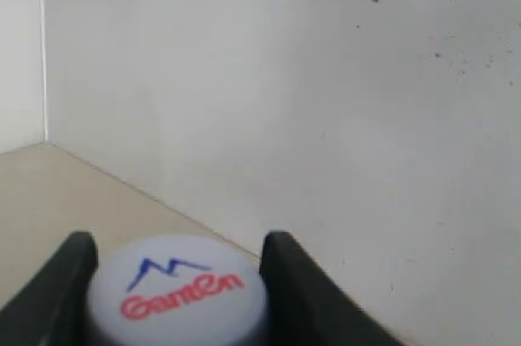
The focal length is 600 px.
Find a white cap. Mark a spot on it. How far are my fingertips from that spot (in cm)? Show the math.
Where the fingertips would meet: pixel (179, 273), depth: about 12.0 cm
White cap: pixel (177, 303), depth: about 9.9 cm
Forward = object depth - fingertip depth = 9.9 - 12.0 = -2.1 cm
Right of the fingertips: about 0.0 cm
Down from the fingertips: about -0.1 cm
Distance = sqrt(forward^2 + right^2 + down^2) = sqrt((-2.1)^2 + 0.0^2 + (-0.1)^2) = 2.1 cm
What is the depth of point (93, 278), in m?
0.11
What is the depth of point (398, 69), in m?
0.53
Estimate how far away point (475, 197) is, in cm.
51.1
